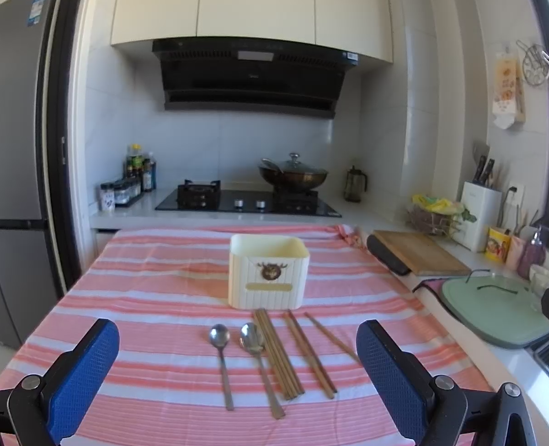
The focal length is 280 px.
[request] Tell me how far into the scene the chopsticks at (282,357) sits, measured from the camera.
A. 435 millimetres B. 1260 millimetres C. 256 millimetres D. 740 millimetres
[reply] A. 435 millimetres
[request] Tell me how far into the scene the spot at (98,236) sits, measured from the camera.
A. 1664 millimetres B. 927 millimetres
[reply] B. 927 millimetres
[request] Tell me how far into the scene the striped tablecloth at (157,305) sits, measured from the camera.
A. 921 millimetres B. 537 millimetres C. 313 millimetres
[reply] B. 537 millimetres
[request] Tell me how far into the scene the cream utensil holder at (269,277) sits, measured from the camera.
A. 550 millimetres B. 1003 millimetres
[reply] A. 550 millimetres
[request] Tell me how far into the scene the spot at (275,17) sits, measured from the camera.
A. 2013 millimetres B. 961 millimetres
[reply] B. 961 millimetres
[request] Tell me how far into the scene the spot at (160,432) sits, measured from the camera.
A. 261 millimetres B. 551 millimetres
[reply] A. 261 millimetres
